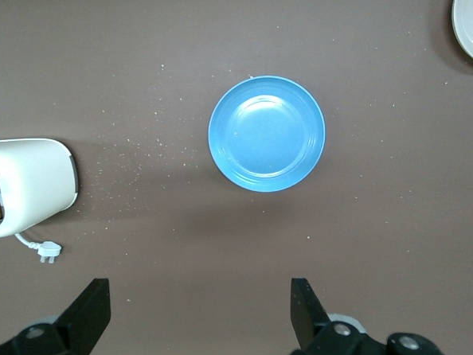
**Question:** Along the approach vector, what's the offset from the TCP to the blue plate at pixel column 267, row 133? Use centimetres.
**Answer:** The blue plate at pixel column 267, row 133: 38.8 cm.

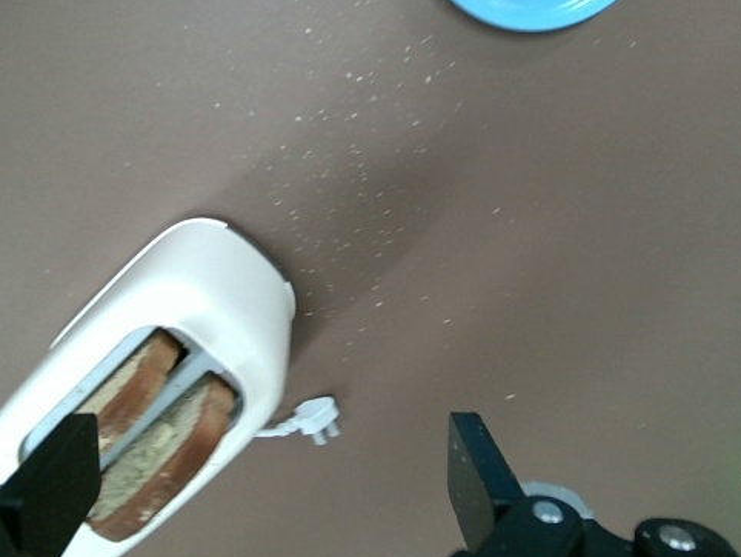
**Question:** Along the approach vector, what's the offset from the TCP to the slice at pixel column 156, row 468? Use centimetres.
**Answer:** The slice at pixel column 156, row 468: 15.3 cm.

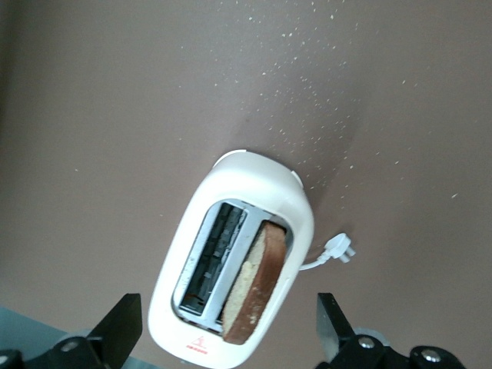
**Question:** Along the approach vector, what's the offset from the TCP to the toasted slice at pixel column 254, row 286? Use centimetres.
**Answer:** The toasted slice at pixel column 254, row 286: 6.7 cm.

